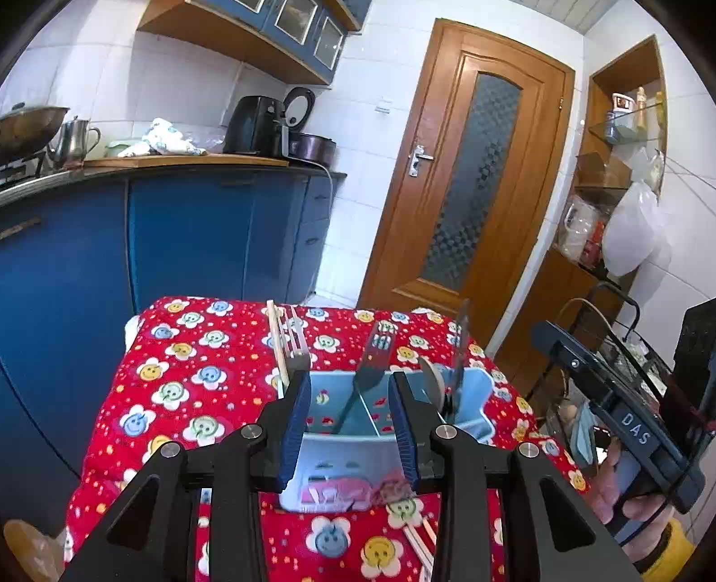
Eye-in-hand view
[request] Looking at this photo, is the spot at pixel (486, 362) or the steel fork seen at (365, 381) farther from where the picture was taken?
[reply] The spot at pixel (486, 362)
[request] Looking at this photo, is the spot at pixel (305, 394) or the spot at pixel (392, 133) farther from where the picture was taken?
[reply] The spot at pixel (392, 133)
[request] Looking at this photo, is the spot at pixel (490, 457) or the spot at pixel (433, 269) farther from where the picture was taken?
[reply] The spot at pixel (433, 269)
[request] Looking at this photo, is the spot at pixel (577, 265) or the spot at pixel (429, 481) farther from where the picture was taken?
[reply] The spot at pixel (577, 265)
[request] Distance between the steel fork seen at (365, 381) and the spot at pixel (577, 265) please
[reply] 1174 millimetres
